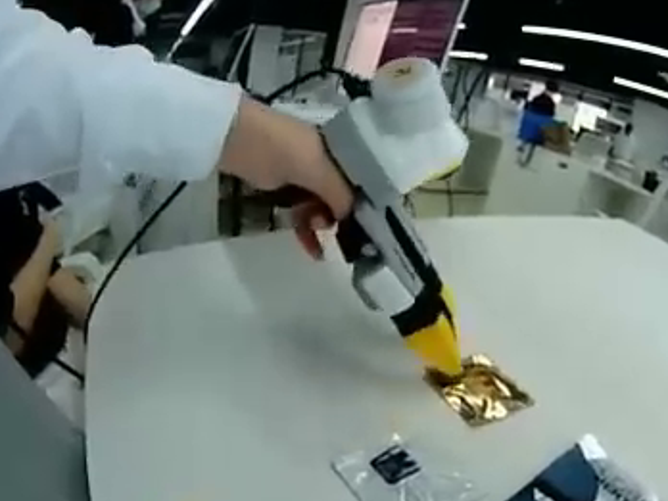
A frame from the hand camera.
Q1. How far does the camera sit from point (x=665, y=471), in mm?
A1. Approximately 181 millimetres.

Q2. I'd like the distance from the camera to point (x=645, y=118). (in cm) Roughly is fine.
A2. Approximately 389 centimetres.

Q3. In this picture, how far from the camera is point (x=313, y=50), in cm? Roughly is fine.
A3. Approximately 449 centimetres.

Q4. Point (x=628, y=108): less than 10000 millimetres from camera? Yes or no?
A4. Yes.

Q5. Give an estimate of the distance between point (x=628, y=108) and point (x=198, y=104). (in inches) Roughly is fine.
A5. Approximately 222 inches.

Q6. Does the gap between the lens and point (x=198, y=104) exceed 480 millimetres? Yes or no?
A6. No.

